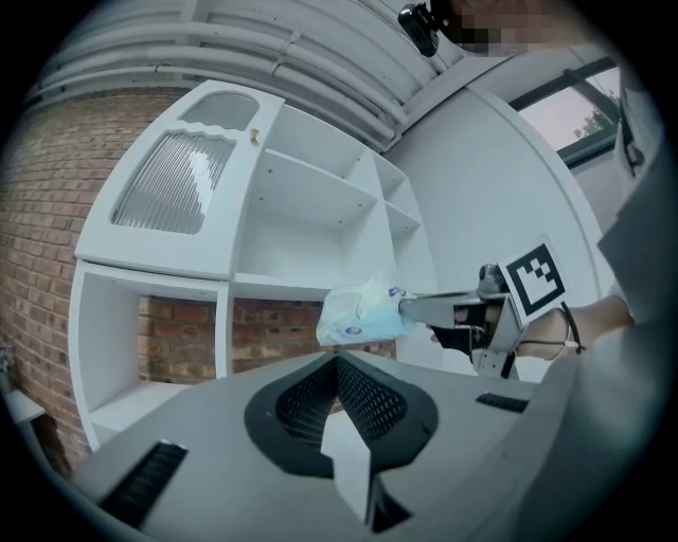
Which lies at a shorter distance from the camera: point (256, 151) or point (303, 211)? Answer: Point (256, 151).
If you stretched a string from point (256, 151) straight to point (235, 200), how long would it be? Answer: 14.5 cm.
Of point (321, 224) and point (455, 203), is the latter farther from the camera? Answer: Yes.
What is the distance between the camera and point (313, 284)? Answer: 30.4 cm.
